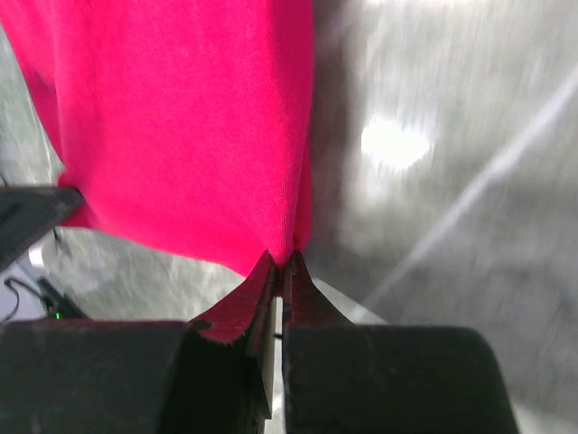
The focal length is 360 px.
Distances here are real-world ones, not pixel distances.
The distance from the spot at (560, 240) to the spot at (554, 163) is 0.8 in.
The distance from the spot at (207, 212) to the spot at (2, 165) is 16.3 in.
The distance from the spot at (565, 84) to the spot at (107, 296) is 15.9 in.
Judging by eye, the spot at (2, 165) is 16.9 in from the camera.
Given the spot at (207, 212) and the spot at (554, 163), the farther one from the lens is the spot at (207, 212).
Measured from the camera, the spot at (560, 240) is 3.5 in away.
The z-distance from the camera to the spot at (565, 84) is 3.0 in.
From the lens, the spot at (43, 202) is about 9.4 in away.
